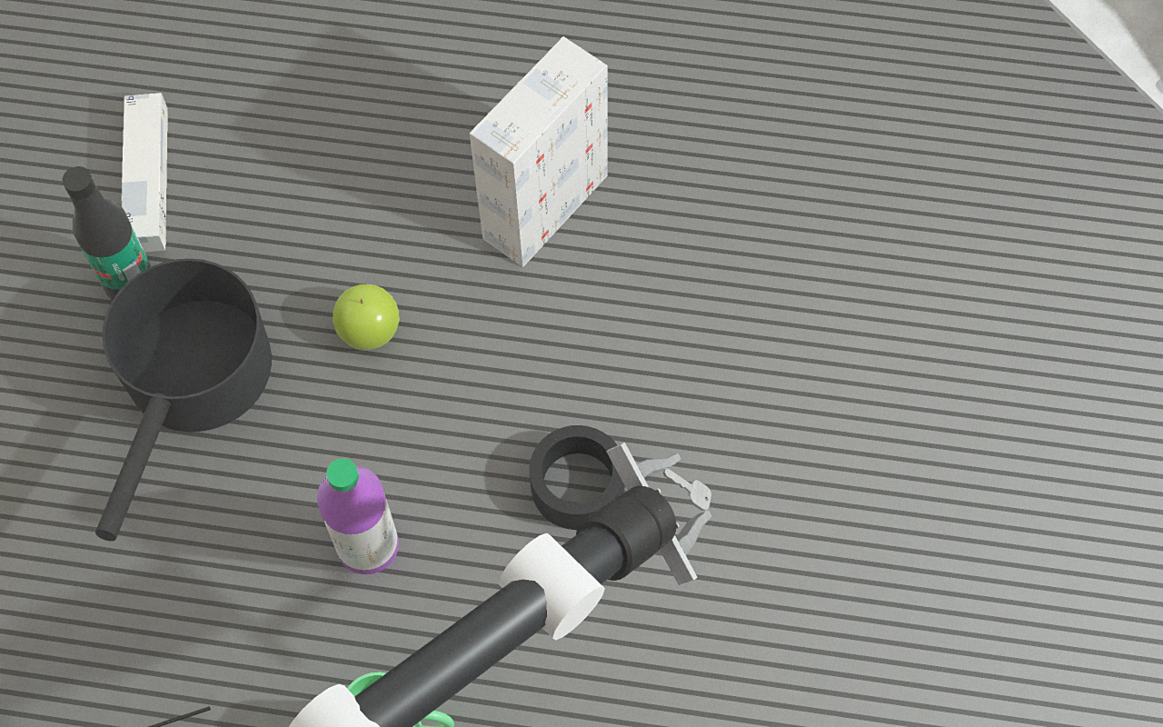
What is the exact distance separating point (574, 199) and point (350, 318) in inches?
11.90

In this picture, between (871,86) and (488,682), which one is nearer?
(488,682)

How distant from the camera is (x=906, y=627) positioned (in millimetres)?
1903

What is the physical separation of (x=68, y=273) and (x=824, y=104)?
915 millimetres

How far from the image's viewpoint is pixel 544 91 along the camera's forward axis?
6.308 feet

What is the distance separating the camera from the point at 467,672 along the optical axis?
4.637 ft

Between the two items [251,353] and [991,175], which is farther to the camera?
[991,175]

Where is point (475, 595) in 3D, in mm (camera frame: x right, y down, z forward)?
(-113, 247, 1924)

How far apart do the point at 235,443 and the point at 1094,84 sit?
3.624 feet

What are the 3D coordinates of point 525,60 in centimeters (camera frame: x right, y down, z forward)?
(-6.8, -37.1, 221.5)

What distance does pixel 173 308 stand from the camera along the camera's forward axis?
2.071 m

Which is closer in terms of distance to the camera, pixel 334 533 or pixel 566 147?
pixel 334 533

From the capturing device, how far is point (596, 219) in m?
2.118

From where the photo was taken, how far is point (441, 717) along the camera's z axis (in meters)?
1.778

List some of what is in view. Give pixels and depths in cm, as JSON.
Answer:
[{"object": "bottle", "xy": [104, 233], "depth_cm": 194.2}, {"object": "box", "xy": [145, 168], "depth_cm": 211.4}]

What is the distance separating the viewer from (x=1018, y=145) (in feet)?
7.065

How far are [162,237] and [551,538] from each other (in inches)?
32.00

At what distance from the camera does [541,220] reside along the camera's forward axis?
6.731 ft
